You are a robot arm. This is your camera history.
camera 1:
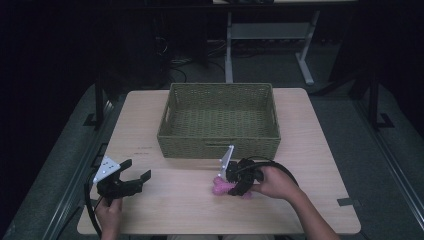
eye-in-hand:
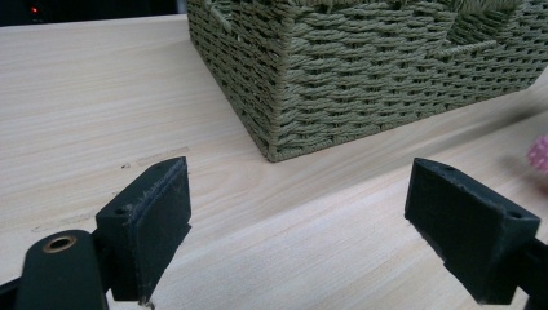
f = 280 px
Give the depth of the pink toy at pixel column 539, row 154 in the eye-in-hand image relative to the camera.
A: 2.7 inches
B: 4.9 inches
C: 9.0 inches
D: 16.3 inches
C: 9.0 inches
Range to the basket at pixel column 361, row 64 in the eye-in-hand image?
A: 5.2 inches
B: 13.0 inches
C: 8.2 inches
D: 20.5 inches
C: 8.2 inches
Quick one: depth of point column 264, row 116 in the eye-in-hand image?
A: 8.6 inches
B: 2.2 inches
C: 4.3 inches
A: 8.6 inches
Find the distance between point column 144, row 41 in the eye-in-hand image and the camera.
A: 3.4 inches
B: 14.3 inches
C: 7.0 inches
B: 14.3 inches
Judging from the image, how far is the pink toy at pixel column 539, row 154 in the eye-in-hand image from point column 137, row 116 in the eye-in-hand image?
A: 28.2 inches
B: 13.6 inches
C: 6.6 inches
B: 13.6 inches
